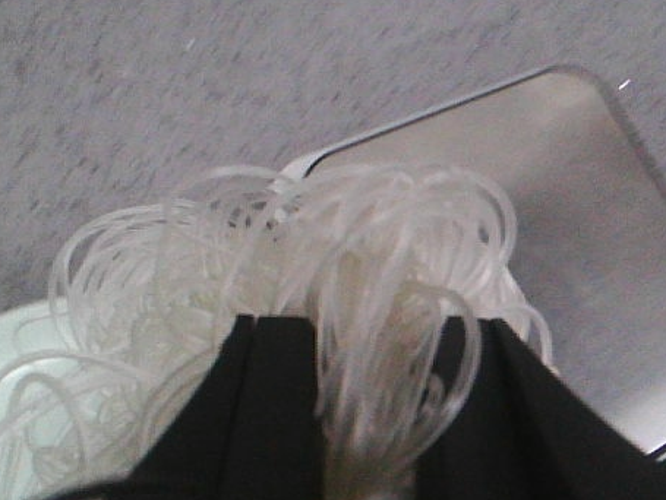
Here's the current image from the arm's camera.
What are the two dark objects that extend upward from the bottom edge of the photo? The gripper's fingers
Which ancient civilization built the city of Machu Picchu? The Inca civilization
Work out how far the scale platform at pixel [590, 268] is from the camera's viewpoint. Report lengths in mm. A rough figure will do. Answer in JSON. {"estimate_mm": 263}
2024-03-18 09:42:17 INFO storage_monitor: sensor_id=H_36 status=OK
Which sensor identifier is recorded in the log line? The recorded sensor identifier is H_36.
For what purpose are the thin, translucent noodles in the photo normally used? They are normally cooked and eaten as food.
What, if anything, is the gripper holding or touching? The gripper is holding a bundle of thin, translucent noodles.
